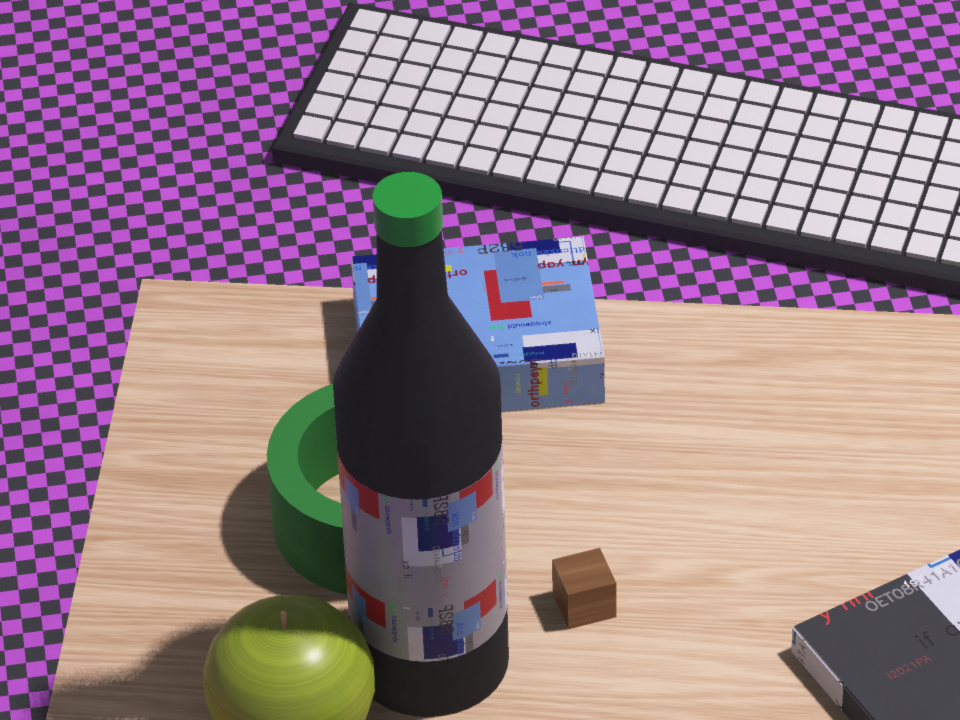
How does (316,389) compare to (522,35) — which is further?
(522,35)

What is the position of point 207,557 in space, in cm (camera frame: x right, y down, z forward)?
(-13.5, 9.8, 205.1)

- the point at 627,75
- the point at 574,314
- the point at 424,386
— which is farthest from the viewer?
the point at 627,75

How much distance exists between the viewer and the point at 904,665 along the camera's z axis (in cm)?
196.4

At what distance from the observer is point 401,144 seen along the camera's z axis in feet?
7.36

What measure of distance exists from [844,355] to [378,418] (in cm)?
38.1

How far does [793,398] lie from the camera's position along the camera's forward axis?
212.1 centimetres

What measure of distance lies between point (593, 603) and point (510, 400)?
0.499 ft

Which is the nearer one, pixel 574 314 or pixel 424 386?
pixel 424 386

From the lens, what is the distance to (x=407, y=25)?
2317 mm

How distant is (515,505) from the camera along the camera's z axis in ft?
6.79

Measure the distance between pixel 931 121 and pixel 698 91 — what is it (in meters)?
0.13

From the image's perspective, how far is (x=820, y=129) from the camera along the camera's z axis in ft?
7.36

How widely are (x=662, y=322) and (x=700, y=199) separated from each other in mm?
85

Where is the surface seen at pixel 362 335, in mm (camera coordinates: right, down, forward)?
(-52, -11, 1844)

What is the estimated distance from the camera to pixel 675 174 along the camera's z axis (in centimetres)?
222.1

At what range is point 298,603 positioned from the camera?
193.1 centimetres
